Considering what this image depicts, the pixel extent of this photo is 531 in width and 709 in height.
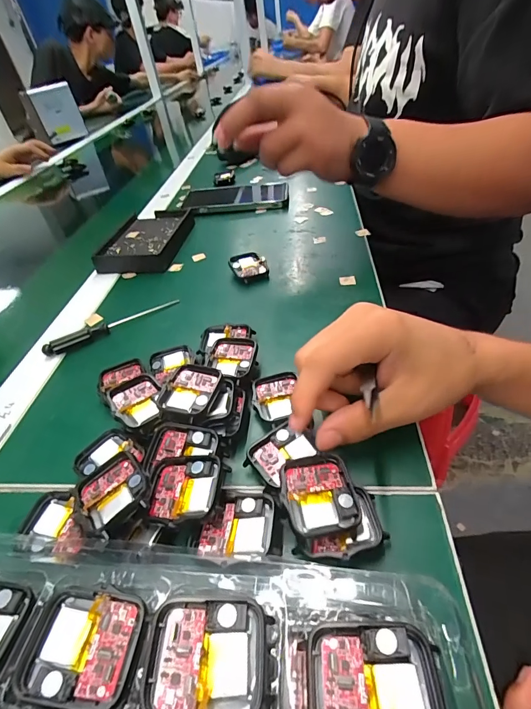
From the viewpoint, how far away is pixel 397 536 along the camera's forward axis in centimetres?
19.6

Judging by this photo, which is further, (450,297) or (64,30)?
(64,30)

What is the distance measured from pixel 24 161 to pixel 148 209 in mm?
480

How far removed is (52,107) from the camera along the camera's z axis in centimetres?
107.6

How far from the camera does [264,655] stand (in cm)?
13.9

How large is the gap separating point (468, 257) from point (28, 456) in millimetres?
621

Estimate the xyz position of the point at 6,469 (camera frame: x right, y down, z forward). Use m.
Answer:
(-0.180, 0.080, 0.259)

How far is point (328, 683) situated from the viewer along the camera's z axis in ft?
0.42

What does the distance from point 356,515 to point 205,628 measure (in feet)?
0.28

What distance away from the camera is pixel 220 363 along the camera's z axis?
0.950 ft

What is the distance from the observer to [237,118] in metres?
0.32

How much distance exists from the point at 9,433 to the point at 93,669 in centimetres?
20.2

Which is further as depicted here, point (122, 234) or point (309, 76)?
point (309, 76)

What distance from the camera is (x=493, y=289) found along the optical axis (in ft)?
1.98

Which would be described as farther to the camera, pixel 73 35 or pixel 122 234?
pixel 73 35

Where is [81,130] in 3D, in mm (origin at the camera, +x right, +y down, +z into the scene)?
(-579, -703, 1167)

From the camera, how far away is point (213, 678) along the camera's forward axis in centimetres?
13.3

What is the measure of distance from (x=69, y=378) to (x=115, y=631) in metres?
0.22

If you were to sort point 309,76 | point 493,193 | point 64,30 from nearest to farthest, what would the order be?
point 493,193 → point 309,76 → point 64,30

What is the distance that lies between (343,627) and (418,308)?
1.824ft

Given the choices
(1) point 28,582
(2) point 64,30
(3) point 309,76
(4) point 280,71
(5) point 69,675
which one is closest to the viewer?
(5) point 69,675

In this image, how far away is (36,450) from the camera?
26.7 centimetres

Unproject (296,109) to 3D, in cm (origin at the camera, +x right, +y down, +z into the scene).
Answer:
(2.7, -21.2, 32.2)
